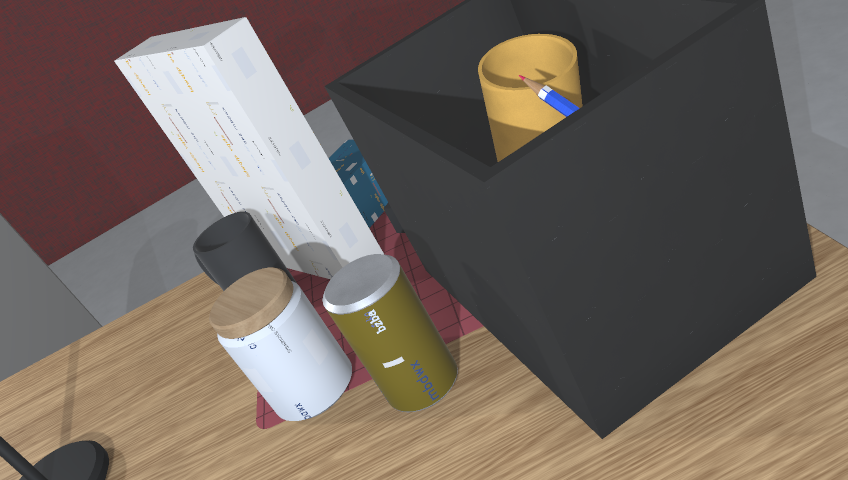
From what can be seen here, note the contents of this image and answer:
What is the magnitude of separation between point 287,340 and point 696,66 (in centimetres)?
37.2

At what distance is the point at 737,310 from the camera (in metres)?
0.510

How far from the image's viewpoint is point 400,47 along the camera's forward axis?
64.9 centimetres

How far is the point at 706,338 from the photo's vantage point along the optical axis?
1.665 ft

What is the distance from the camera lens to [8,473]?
2.591 feet

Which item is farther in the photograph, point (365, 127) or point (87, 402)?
point (87, 402)

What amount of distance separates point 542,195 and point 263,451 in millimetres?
376

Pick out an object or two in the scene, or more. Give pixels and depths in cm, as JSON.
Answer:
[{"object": "can", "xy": [391, 332], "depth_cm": 55.0}]

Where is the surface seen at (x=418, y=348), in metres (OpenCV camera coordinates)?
(-0.004, 0.084, 0.566)

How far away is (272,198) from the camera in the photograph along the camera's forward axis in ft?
2.535

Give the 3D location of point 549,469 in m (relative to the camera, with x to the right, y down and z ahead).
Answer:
(0.086, 0.157, 0.500)

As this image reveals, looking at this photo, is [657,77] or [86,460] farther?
[86,460]

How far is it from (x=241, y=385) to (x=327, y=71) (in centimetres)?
355.5

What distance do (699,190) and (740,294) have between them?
9.7cm

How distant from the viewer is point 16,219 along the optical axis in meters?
3.830

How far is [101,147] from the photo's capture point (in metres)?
3.839

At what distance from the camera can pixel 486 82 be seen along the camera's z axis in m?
0.558

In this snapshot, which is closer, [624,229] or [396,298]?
[624,229]
